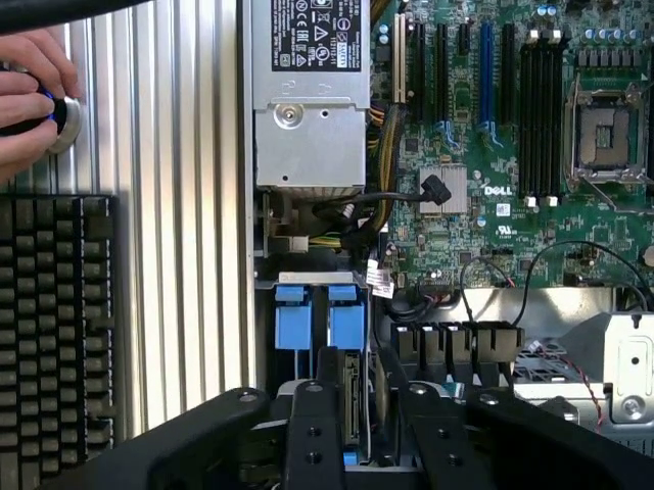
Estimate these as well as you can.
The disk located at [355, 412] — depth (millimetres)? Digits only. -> 254
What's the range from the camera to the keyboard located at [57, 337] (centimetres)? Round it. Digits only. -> 37
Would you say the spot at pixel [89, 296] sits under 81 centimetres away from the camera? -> yes
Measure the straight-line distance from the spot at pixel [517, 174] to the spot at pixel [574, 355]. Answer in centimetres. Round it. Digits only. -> 17
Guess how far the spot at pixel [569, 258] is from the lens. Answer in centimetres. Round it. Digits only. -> 39
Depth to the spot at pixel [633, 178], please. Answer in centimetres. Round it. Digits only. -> 38
